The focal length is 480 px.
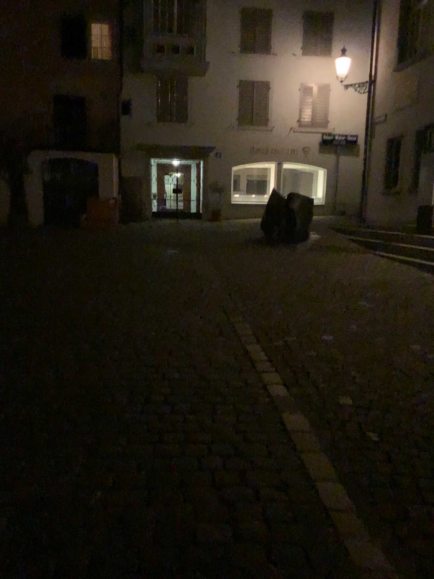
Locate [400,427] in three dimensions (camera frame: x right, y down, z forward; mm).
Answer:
(1059, 830, 2754)

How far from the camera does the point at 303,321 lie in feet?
15.2

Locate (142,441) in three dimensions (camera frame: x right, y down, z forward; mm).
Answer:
(-386, 827, 2508)

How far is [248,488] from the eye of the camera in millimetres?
2178

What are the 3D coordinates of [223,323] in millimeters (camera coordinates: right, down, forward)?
(74, 388, 4605)

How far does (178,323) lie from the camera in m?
4.58

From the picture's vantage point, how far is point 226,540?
72.6 inches

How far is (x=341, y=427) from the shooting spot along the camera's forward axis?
2.76 meters

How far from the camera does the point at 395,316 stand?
15.7 ft

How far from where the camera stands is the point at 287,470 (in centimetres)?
233

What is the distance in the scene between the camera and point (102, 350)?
3.78 metres

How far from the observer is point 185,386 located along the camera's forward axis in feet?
10.5

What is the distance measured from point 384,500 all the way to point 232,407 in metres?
1.06

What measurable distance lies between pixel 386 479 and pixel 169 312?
3025mm
